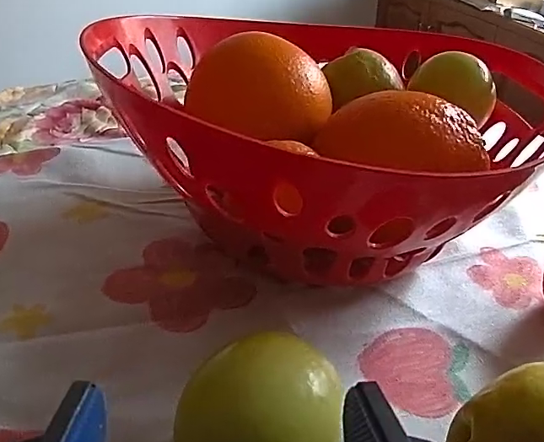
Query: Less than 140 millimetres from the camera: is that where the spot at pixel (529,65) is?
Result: no
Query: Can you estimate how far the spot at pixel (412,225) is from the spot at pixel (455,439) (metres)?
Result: 0.076 metres
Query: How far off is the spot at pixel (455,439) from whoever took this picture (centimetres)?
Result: 13.5 centimetres
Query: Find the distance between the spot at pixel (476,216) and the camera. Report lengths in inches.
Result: 7.4 inches
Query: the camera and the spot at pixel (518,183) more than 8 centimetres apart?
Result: yes
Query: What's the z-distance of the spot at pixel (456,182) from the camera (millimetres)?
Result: 160 millimetres
